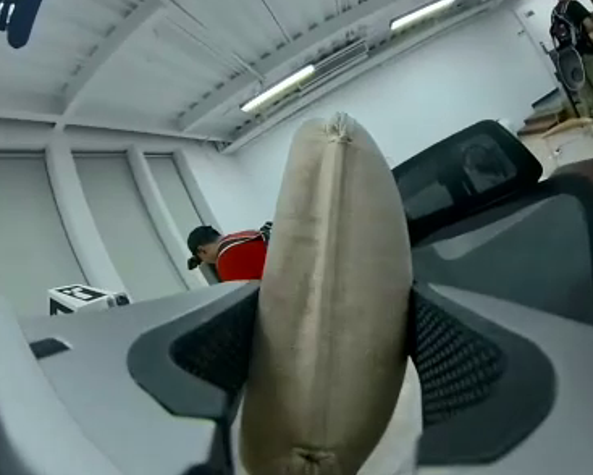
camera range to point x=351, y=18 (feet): 7.1
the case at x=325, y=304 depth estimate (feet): 0.3
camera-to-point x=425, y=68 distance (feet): 10.6
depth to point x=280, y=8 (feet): 5.9
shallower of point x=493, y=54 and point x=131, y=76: point x=131, y=76
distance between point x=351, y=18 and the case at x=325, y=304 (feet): 11.4
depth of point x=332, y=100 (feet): 12.7
